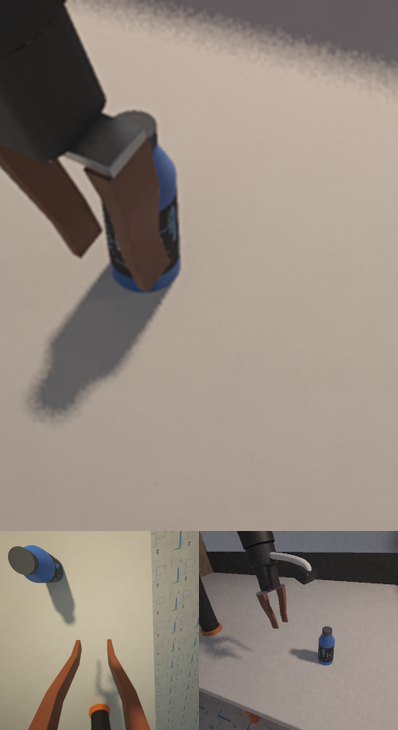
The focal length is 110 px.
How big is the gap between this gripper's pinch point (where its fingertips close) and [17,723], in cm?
58.9

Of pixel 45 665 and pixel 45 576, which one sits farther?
pixel 45 665

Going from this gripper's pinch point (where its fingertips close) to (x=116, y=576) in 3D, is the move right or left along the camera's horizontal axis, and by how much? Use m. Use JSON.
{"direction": "right", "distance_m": 0.048}

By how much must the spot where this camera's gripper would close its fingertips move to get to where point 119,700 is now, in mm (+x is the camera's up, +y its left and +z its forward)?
(-271, -92, 311)

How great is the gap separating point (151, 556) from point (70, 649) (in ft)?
1.074

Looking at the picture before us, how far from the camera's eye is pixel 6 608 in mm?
281

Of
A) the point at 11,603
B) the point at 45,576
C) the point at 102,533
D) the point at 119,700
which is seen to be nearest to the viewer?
the point at 45,576

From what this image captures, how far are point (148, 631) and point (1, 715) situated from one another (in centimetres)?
63.9

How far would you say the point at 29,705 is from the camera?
0.431m

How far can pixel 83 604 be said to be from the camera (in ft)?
0.970

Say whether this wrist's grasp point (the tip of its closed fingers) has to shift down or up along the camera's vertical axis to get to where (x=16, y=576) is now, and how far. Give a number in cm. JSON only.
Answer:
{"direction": "up", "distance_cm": 14.4}

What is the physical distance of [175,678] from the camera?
1759 millimetres

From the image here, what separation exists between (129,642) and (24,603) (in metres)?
0.313

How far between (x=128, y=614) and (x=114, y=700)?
37.4 cm

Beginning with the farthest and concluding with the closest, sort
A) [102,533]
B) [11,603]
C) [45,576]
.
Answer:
[11,603] > [102,533] > [45,576]

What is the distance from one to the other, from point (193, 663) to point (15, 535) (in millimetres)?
2229

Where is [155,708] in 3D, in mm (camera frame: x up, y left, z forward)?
(-1430, -1028, 2041)

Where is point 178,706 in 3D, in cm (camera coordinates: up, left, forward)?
(-142.0, -148.0, 208.4)

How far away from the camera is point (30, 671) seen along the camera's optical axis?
366mm

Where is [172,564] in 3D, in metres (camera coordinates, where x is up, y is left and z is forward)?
(0.640, -0.710, 1.086)

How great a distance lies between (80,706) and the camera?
0.461 meters

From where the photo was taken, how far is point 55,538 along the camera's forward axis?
235 mm

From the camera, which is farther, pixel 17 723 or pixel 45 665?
pixel 17 723

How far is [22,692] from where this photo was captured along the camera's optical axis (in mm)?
400

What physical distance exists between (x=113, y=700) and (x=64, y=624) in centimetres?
37.9

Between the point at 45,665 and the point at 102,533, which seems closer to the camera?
the point at 102,533

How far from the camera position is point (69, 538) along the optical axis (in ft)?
0.779
